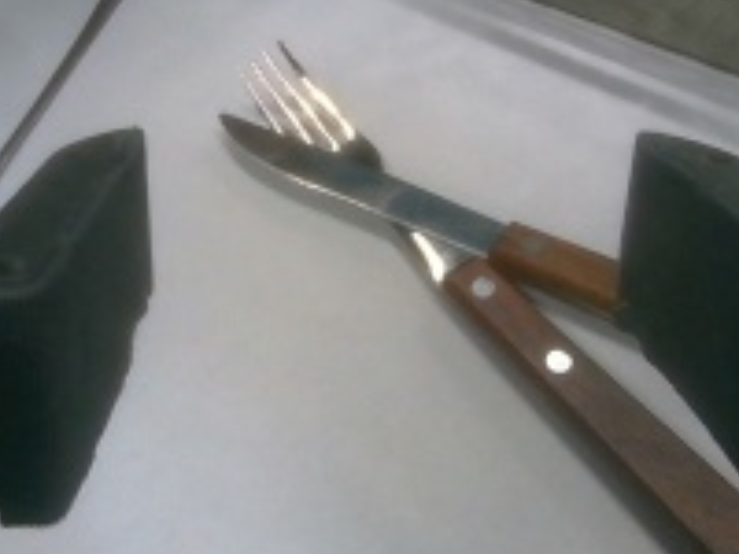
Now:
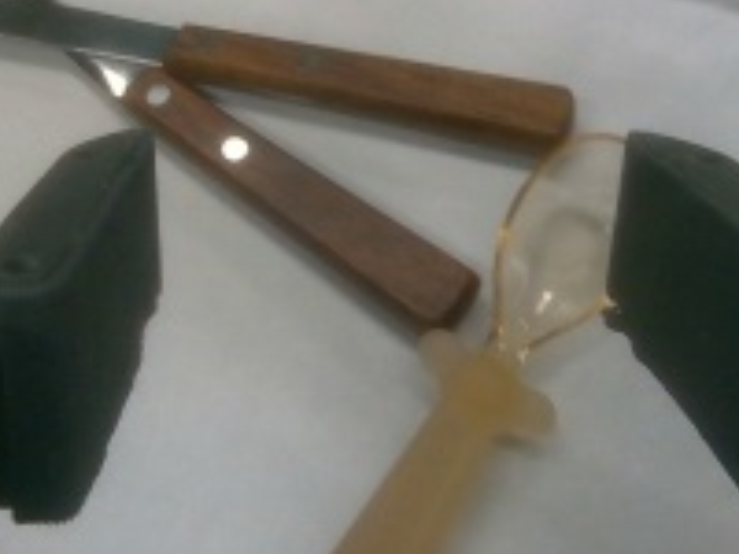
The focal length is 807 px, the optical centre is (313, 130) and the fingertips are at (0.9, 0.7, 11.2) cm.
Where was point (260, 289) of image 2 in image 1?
[566, 514]
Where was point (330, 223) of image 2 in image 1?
[658, 466]
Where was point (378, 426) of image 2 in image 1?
out of view
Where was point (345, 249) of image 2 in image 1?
[674, 500]
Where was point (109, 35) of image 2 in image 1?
[436, 215]
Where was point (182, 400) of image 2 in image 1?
out of view
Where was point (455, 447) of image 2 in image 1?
out of view
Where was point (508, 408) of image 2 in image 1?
out of view
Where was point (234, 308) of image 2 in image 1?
[537, 526]
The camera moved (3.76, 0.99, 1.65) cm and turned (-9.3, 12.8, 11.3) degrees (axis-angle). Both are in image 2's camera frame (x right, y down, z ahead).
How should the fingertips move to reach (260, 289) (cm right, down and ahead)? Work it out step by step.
Same point in image 1: (566, 514)
Lens distortion: small
Without the rotation = (566, 514) rotated by (9.3, -12.8, -11.3) degrees = (421, 316)
Parallax in x = 421 - 260 = 161 px
Pixels from centre = 421 - 313 = 108 px
Depth = (focal length * move right - pixels from centre * move ahead) / parallax = (807 * 3.76 - 108 * 1.65) / 161 = (3034.32 - 178.2) / 161 = 2856.12 / 161 = 17.7 cm
Right of the camera = (x - centre x) * depth / focal length = (260 - 313) * 17.7 / 807 = -1.2 cm
Down from the camera = (y - centre y) * depth / focal length = (289 - 130) * 17.7 / 807 = 3.5 cm
Offset = (right, down, depth) - fingertips = (-1.2, 3.5, 17.7) - (0.9, 0.7, 11.2) = (-2.1, 2.8, 6.5) cm
Would the fingertips close on that exact spot? no
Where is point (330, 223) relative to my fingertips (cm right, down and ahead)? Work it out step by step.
Same point in image 1: (658, 466)
Lens distortion: small
Without the rotation = (658, 466) rotated by (9.3, -12.8, -11.3) degrees = (490, 256)
Parallax in x = 490 - 330 = 160 px
Pixels from centre = 490 - 313 = 177 px
Depth = (focal length * move right - pixels from centre * move ahead) / parallax = (807 * 3.76 - 177 * 1.65) / 160 = (3034.32 - 292.05) / 160 = 2742.27 / 160 = 17.1 cm
Right of the camera = (x - centre x) * depth / focal length = (330 - 313) * 17.1 / 807 = 0.4 cm
Down from the camera = (y - centre y) * depth / focal length = (223 - 130) * 17.1 / 807 = 2.0 cm
Offset = (right, down, depth) - fingertips = (0.4, 2.0, 17.1) - (0.9, 0.7, 11.2) = (-0.5, 1.3, 5.9) cm
Would the fingertips close on that exact spot? no
